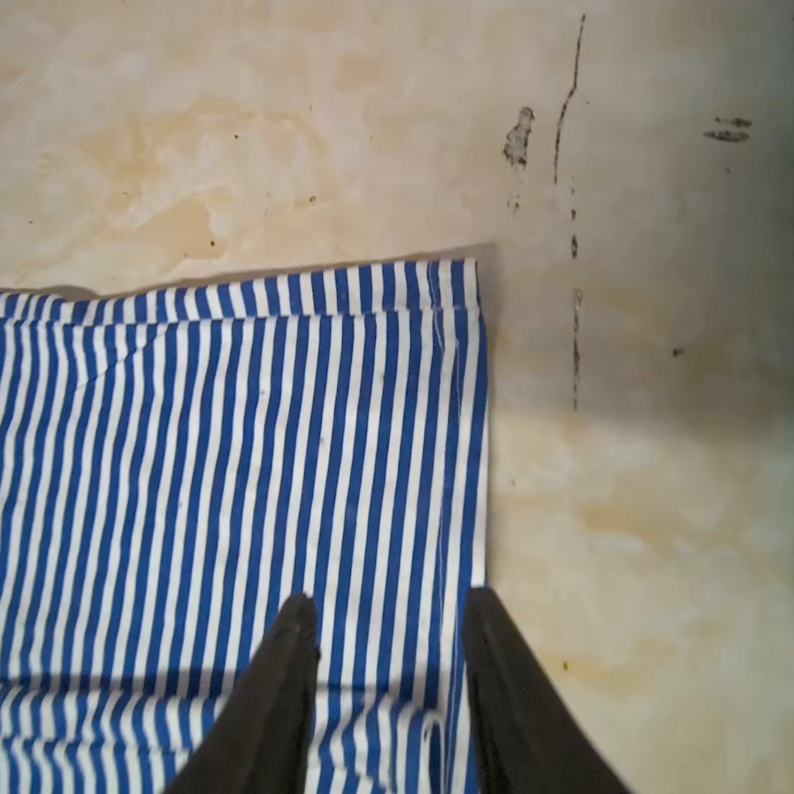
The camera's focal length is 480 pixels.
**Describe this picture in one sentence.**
A blue and white striped cloth, folded over near the bottom, lies on a mottled beige surface with dark scuff marks, with two dark gripper fingers reaching in from the lower edge.

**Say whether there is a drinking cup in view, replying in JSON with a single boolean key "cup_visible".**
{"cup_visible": false}

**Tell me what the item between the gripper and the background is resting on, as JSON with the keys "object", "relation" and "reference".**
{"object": "striped cloth", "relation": "on", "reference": "beige surface"}

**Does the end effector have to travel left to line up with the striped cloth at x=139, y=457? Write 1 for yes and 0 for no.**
1

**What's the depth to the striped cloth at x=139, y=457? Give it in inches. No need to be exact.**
8

